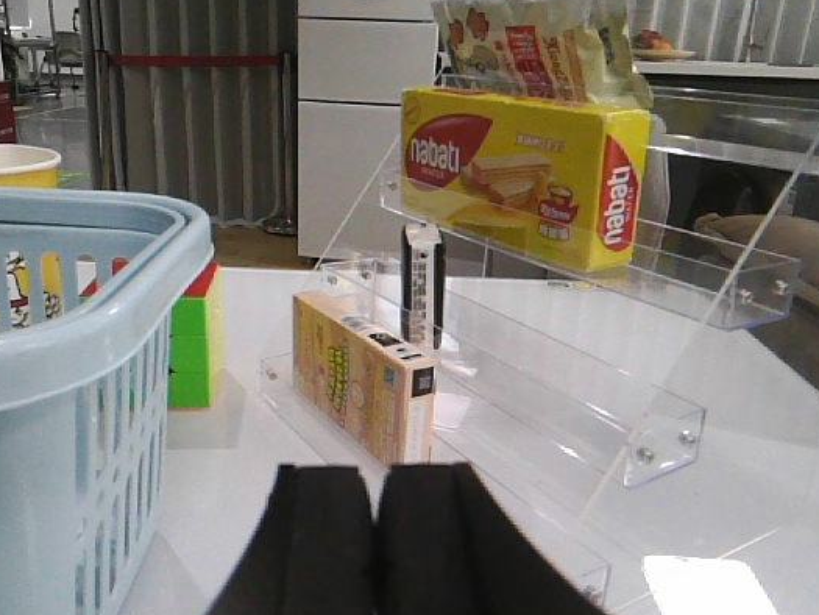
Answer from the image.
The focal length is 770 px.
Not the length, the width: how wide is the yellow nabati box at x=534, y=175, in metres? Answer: 0.092
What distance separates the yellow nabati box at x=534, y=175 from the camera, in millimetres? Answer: 466
